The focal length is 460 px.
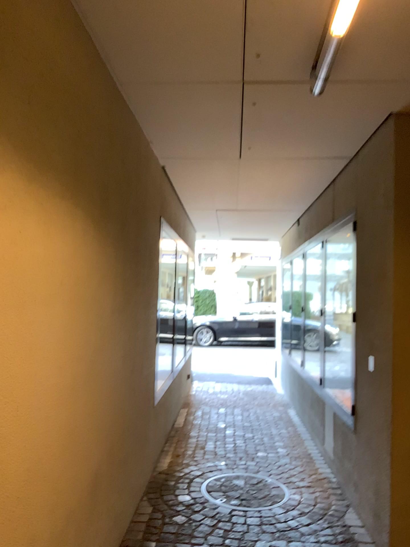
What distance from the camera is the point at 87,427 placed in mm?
2061

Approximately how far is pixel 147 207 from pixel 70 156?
1.59m

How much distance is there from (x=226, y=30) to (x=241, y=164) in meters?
1.94

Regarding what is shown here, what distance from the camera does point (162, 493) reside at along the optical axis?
11.1ft

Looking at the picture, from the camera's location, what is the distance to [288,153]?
11.4 ft

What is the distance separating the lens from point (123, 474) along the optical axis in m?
2.78

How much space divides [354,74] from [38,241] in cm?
169

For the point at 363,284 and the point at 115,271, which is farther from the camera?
the point at 363,284

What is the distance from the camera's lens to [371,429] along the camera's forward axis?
2.91 metres

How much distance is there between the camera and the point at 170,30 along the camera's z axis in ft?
6.20

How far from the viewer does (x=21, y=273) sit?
1.39 m

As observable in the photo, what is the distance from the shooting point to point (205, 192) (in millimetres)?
4996

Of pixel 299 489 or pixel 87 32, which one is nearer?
pixel 87 32

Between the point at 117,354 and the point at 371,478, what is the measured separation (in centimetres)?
178

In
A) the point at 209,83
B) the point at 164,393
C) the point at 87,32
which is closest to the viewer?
the point at 87,32

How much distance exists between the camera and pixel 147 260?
11.3ft

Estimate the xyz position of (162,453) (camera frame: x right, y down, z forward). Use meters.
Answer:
(-0.40, 1.65, 4.18)

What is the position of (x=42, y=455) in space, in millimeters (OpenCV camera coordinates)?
(-559, 627, 1569)

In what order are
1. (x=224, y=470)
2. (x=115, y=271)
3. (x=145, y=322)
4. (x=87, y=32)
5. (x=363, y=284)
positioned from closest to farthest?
(x=87, y=32) → (x=115, y=271) → (x=363, y=284) → (x=145, y=322) → (x=224, y=470)

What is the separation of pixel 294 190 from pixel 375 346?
90.1 inches

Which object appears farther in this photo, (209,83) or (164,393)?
(164,393)

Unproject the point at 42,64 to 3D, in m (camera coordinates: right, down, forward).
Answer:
(-0.54, -0.69, 1.52)

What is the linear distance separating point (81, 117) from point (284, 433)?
4024 mm
